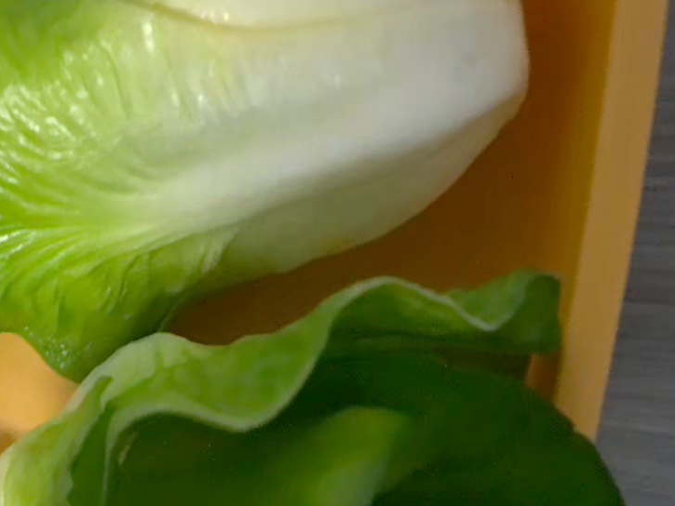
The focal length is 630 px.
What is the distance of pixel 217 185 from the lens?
0.149 m

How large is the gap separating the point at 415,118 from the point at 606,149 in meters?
0.035

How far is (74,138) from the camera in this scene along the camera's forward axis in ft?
0.467

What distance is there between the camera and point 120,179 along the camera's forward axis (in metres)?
0.144

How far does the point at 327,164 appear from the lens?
15.2cm

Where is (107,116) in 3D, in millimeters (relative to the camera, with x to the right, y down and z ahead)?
(-53, -30, 140)

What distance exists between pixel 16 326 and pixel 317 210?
0.102 m

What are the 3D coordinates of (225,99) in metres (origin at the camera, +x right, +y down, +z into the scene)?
(-0.025, -0.032, 0.140)

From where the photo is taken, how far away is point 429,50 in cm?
14.9

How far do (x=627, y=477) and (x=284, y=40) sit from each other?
14.8 centimetres

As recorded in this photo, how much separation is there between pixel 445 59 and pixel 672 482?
0.127 metres

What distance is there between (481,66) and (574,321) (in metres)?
0.053

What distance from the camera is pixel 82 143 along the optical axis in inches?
5.60

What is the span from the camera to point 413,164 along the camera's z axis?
0.523ft

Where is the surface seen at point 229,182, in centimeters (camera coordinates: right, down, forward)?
(-2.6, -1.6, 14.9)

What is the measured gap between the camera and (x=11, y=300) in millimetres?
170

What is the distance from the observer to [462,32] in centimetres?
15.0
